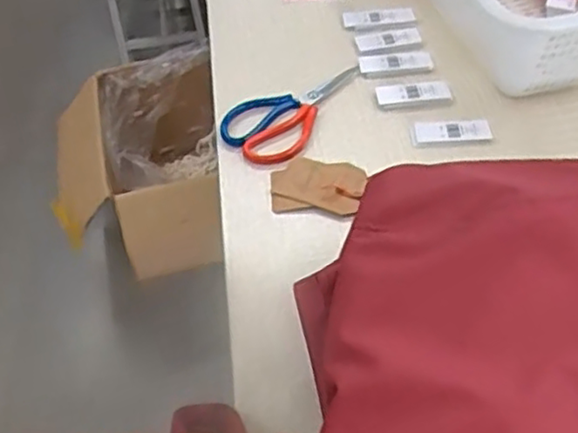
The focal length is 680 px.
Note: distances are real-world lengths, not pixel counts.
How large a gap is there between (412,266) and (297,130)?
358mm

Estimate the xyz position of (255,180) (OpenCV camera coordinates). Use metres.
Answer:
(-0.036, -0.038, 0.734)

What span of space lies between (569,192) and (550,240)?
4.6cm

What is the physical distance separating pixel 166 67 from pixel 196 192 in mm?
391

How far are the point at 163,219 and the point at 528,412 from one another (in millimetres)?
1064

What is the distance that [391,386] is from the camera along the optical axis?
402mm

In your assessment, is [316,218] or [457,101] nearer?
[316,218]

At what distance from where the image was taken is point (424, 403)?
39.2 centimetres

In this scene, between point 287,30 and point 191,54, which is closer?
point 287,30

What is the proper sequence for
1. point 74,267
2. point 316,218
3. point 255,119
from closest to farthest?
1. point 316,218
2. point 255,119
3. point 74,267

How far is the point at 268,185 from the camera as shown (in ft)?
2.386

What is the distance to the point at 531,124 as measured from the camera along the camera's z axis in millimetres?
767

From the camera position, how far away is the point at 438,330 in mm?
413

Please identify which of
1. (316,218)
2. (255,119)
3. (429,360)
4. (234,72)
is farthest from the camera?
(234,72)

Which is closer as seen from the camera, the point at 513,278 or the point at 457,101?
the point at 513,278

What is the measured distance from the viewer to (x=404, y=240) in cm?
46.1

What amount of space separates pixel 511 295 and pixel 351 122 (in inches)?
15.29

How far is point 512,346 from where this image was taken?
0.403 m

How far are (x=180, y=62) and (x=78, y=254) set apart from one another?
1.945 ft

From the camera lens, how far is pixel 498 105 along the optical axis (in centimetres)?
78.3

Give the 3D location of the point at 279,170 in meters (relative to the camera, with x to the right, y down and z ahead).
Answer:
(-0.010, -0.050, 0.737)

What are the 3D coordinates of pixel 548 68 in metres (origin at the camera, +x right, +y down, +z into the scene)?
(0.284, -0.162, 0.736)

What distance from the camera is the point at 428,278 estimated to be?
43.4cm
